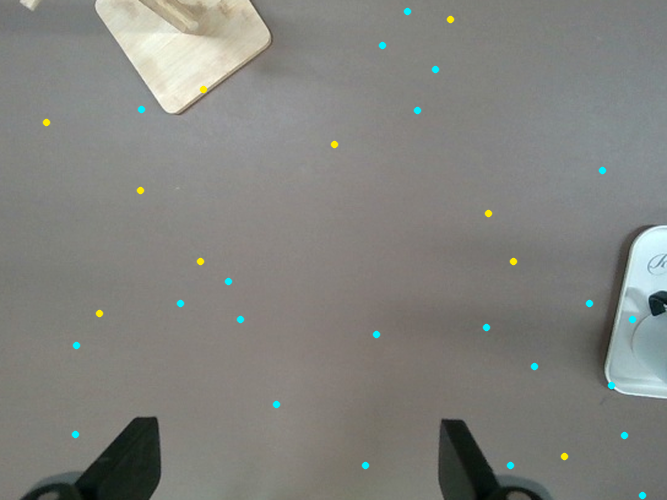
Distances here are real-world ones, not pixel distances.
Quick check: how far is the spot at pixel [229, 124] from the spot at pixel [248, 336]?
27.8 cm

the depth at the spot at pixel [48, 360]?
66.5 cm

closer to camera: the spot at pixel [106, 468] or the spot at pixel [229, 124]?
the spot at pixel [106, 468]

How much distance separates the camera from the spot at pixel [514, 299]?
60.9 cm

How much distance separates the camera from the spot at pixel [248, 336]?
64.0 cm

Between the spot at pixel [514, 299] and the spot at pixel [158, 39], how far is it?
54.8 cm

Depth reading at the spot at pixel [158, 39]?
58.0 cm

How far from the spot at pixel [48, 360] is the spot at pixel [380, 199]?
52.1 cm

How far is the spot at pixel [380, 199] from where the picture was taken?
60.0 cm

